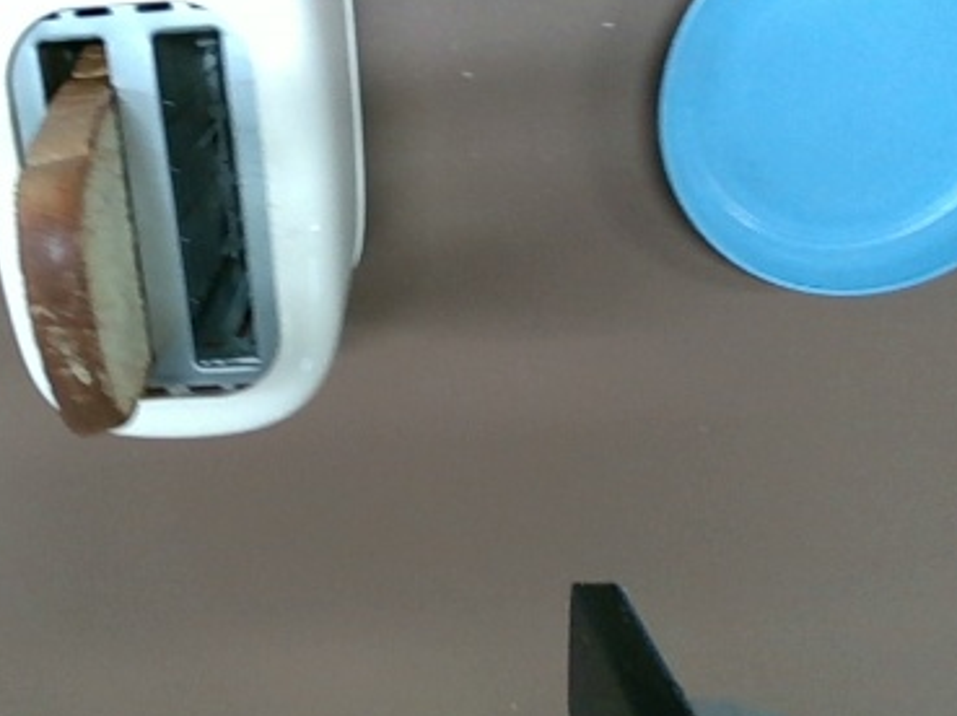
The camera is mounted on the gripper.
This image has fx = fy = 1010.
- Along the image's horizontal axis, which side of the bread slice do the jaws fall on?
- right
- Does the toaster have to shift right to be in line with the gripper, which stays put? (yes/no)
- yes
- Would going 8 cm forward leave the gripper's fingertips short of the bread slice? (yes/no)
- yes
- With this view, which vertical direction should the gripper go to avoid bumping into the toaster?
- down
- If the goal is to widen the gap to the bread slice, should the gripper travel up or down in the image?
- down
